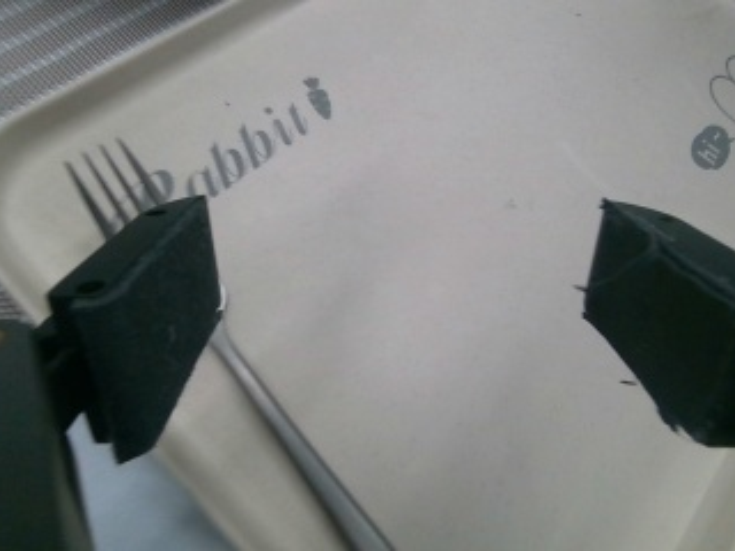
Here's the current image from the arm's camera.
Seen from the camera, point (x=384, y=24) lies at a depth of 21.9 cm.
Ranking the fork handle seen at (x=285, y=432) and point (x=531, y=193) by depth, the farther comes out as point (x=531, y=193).
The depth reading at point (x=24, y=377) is 6.3 cm.
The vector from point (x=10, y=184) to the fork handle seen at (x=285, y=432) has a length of 11.9 cm.
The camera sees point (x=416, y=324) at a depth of 17.6 cm.
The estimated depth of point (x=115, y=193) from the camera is 16.8 cm.
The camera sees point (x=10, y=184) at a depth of 16.0 cm.
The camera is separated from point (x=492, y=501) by 16.2 cm.
